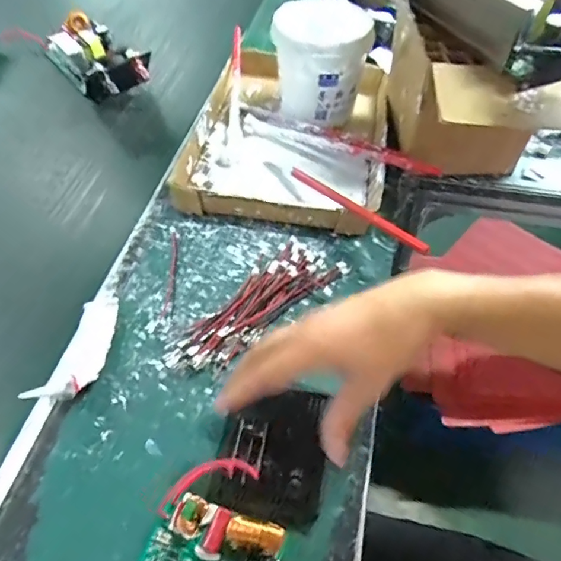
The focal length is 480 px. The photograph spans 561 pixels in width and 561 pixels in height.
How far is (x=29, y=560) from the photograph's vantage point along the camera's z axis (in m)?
0.345

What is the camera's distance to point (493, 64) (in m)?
0.471

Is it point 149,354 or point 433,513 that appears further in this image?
point 433,513

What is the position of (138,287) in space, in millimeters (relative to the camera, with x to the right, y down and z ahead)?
(-144, 7, 487)

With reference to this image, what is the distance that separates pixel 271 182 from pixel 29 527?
0.412 meters

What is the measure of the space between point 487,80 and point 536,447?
0.746 metres

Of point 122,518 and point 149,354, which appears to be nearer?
point 122,518

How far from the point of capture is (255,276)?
48.5cm

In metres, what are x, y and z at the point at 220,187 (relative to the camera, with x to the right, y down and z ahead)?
(-0.072, -0.112, 0.575)

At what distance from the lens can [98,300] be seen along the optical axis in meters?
0.474

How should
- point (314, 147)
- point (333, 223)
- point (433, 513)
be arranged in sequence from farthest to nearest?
point (433, 513) → point (314, 147) → point (333, 223)

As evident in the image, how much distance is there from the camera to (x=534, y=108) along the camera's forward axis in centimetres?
45.5

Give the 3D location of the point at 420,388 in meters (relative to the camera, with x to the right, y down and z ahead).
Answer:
(0.270, 0.207, 0.908)

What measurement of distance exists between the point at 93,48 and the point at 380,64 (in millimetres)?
441

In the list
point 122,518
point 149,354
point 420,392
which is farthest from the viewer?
point 420,392

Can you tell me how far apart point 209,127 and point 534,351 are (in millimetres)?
478

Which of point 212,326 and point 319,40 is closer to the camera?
point 212,326

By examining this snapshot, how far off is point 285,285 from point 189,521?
0.742 feet

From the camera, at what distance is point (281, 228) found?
53.7 centimetres

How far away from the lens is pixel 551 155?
0.606m

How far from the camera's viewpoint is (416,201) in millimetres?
623

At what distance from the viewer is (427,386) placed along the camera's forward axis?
0.903 m

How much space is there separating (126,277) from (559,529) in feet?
3.303
